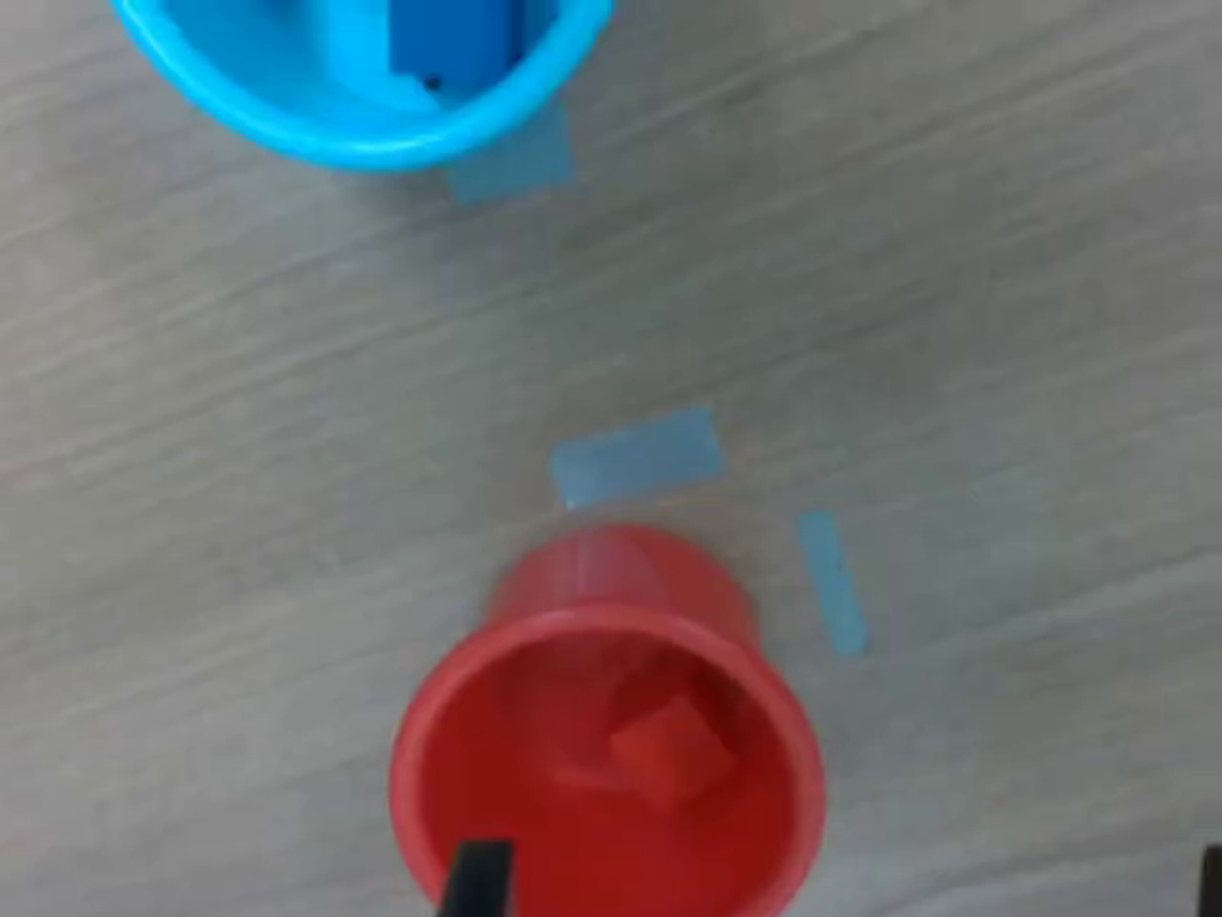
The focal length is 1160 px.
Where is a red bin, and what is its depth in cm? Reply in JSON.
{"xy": [608, 767], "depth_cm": 32.9}
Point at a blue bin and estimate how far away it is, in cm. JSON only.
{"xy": [365, 86], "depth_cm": 27.4}
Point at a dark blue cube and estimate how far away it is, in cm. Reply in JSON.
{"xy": [455, 35], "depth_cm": 25.0}
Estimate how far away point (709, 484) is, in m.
0.310
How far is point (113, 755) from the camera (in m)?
0.344
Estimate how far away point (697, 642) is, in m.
0.240
